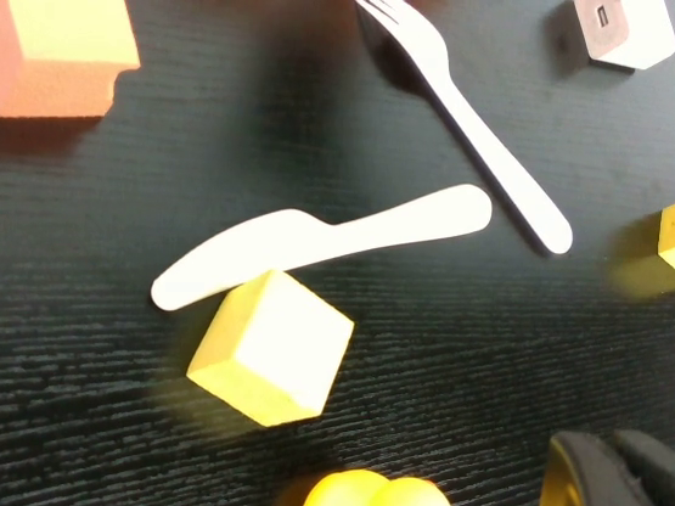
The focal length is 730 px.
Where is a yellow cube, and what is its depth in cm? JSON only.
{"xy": [268, 358], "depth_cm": 22.2}
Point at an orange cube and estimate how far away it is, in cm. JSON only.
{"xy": [55, 55], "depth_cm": 22.4}
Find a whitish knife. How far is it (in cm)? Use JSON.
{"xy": [285, 240], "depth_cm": 27.9}
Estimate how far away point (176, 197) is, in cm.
26.6
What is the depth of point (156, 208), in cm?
26.1
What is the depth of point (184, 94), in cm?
28.4
